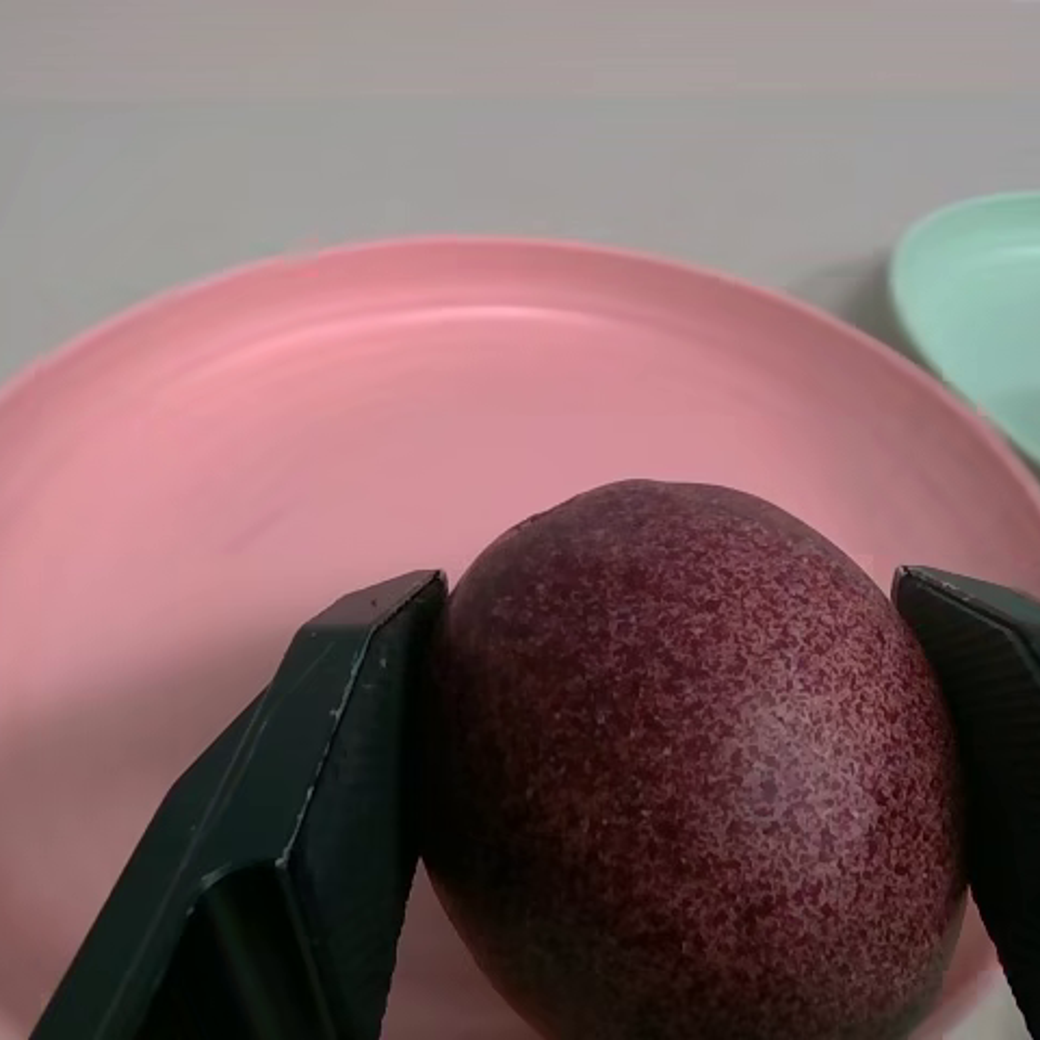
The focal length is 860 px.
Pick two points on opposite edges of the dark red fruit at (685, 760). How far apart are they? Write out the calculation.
Actual size: about 4.9 cm
Endpoints: (425, 760), (952, 760)
Size in the image = 952 - 425 = 527 px
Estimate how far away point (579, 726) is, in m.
0.072
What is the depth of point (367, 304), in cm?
22.6
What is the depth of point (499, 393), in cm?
20.9
